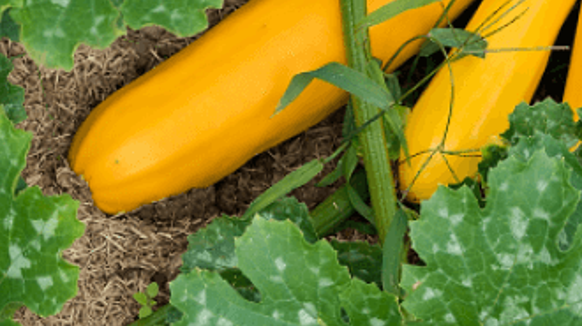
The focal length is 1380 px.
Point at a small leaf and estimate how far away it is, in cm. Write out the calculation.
Pixel: (339, 81)
Opposite edges: (290, 83), (388, 92)
Size in the image = sqrt((388 - 290)^2 + (92 - 83)^2) = 98 px
Real size ≈ 4.4 cm
Depth = focal length * real size / size in the image = 1380 * 4.4 / 98 = 62.0 cm
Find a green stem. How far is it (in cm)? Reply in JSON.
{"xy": [355, 18], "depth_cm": 62.5}
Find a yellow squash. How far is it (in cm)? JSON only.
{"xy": [260, 69], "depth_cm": 63.2}
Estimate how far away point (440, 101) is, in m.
0.633
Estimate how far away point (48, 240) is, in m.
0.521
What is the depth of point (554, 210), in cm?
50.6
